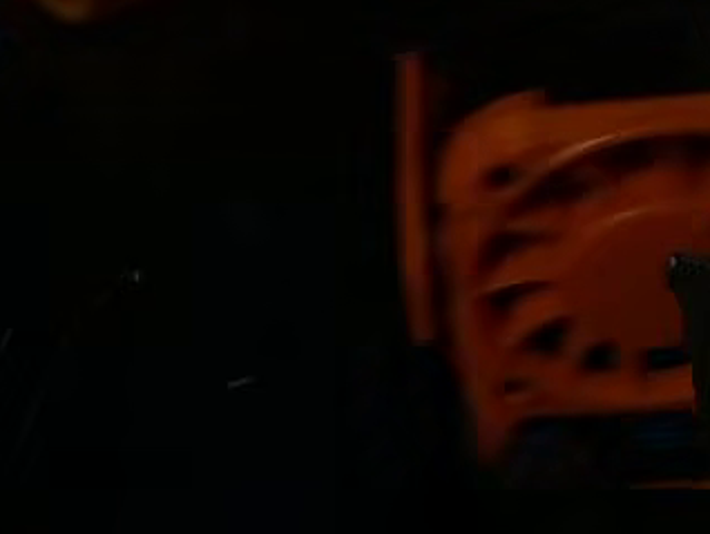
Could you work out the distance between the point at 684,173 and the point at 608,258, in millimeters? Tell me briefly.
=> Estimated: 16 mm.
Less than 80 mm from the camera: is that where the point at 684,173 is?
=> No
What's the as-the-crow-flies distance from the point at 539,351 to the point at 621,244, in millimeters? Tell me briefly.
=> I'd say 22 mm.
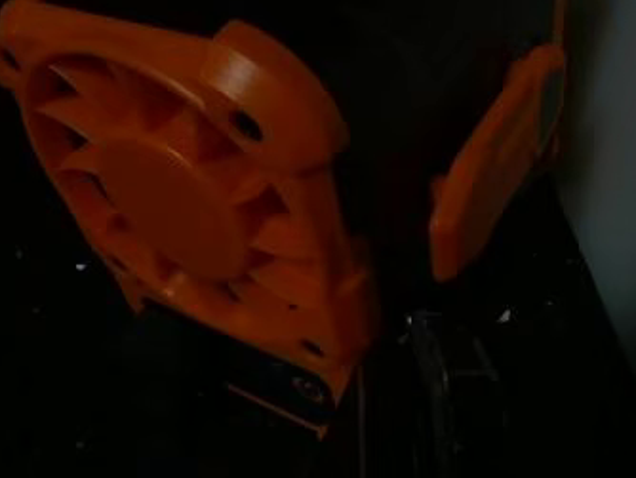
Could you work out the distance between the point at 124,37 and the point at 459,52, in millimeters? Tell me briefly.
=> Estimated: 42 mm.
Less than 200 mm from the camera: is that where the point at 315,366 is?
=> Yes
What's the as-the-crow-flies distance from the point at 627,339 to the point at 427,275, in millimeters? Tell me briefly.
=> I'd say 59 mm.
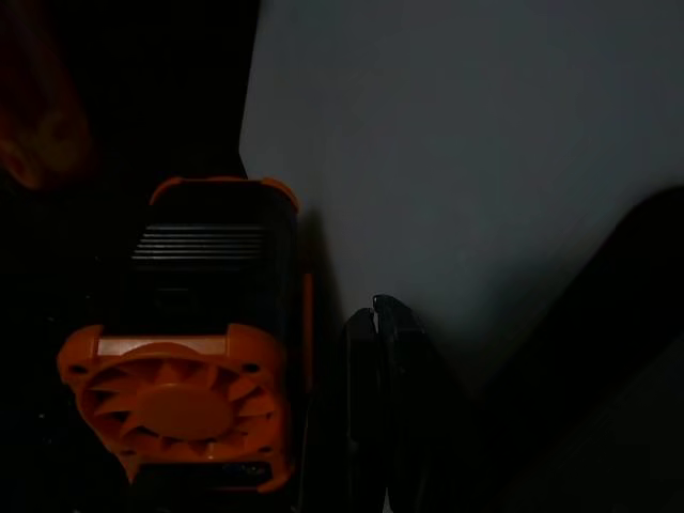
Could you work out the distance between the point at 594,197 and the point at 552,236, in millimeters? Tell me briefly.
=> Estimated: 10 mm.
Less than 200 mm from the camera: is that where the point at 594,197 is?
=> Yes
What's the as-the-crow-flies distance from the point at 168,421 to the point at 216,417, in millimeters? Tell me briefly.
=> I'd say 14 mm.
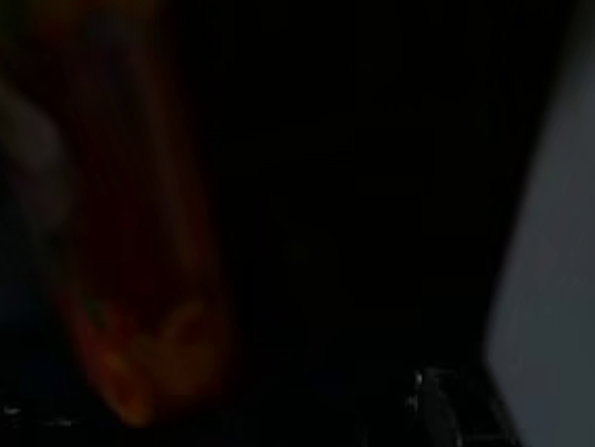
Could you work out the distance between the point at 122,408 and the point at 92,199, in millimeters? Tell me briefly.
=> Estimated: 86 mm.
Less than 100 mm from the camera: is that where the point at 174,293 is?
=> No
What's the as-the-crow-flies distance from the point at 174,293 to the point at 111,410, in millimeters? Tell me briefly.
=> I'd say 63 mm.
